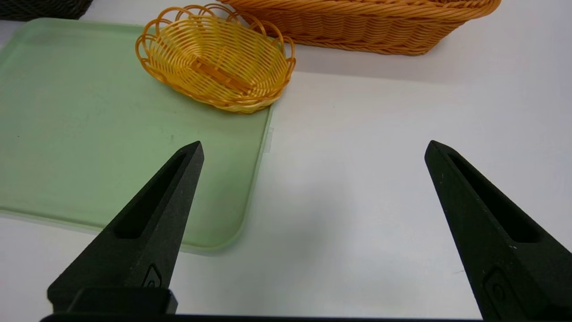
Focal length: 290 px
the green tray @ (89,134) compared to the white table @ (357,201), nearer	The white table.
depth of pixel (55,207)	299 mm.
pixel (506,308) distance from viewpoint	70 mm.
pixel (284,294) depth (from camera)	251 mm.
